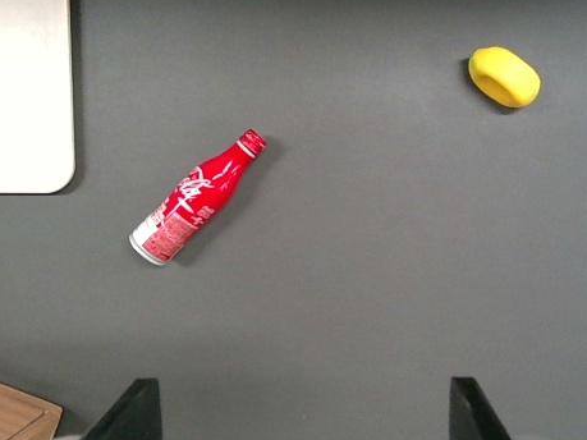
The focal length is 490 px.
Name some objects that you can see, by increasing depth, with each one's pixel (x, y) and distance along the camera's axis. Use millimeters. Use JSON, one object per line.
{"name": "yellow lemon", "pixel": [504, 77], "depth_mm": 542}
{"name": "red bottle", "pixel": [212, 183], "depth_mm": 544}

